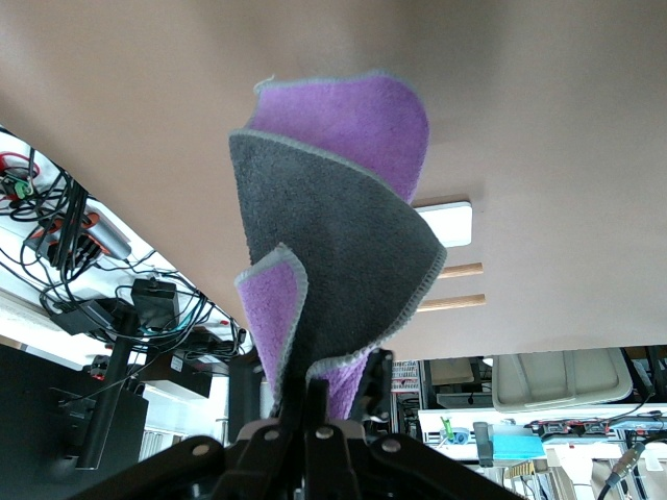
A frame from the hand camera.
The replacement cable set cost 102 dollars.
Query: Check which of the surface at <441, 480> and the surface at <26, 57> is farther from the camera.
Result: The surface at <26, 57> is the farther one.
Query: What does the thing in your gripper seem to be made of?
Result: It seems to be made of soft, fuzzy fabric.
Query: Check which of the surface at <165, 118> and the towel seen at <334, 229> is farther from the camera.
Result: The surface at <165, 118> is further away.
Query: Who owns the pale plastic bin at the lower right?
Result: I can't tell from the photo.
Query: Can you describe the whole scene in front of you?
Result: I'm holding a folded purple and grey cloth above a plain tan surface, where a white rectangular object and two light wooden sticks are lying. Off to the left there is a tangle of black cables and some equipment. At the lower right there is a cluttered area with a pale plastic tray or bin and more wires.
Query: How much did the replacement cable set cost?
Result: It cost 102 dollars.
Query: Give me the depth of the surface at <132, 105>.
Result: Estimated at 43.8 cm.
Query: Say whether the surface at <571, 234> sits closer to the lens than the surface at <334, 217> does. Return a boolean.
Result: False
